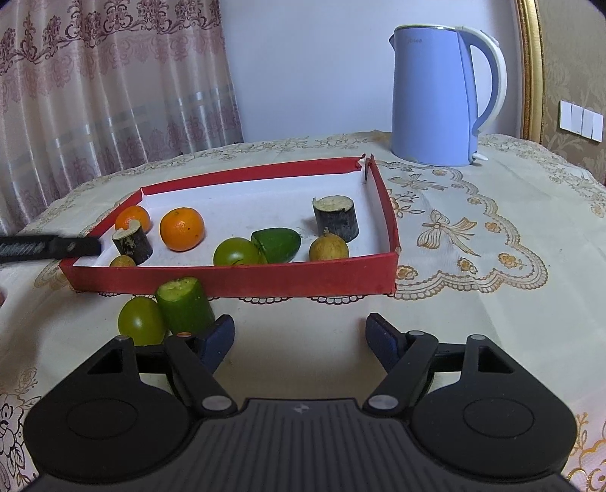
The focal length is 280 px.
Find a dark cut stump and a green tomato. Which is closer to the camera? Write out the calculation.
Dark cut stump: pixel (132, 242), depth: about 23.5 cm
Green tomato: pixel (235, 252), depth: about 19.5 cm
Comparison: 19.5 < 23.5
Answer: green tomato
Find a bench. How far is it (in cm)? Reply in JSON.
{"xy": [473, 287], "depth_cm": 17.4}
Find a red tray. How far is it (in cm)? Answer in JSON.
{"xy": [235, 279], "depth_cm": 18.2}
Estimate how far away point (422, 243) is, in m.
0.23
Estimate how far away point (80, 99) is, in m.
0.64
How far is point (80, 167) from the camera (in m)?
0.75
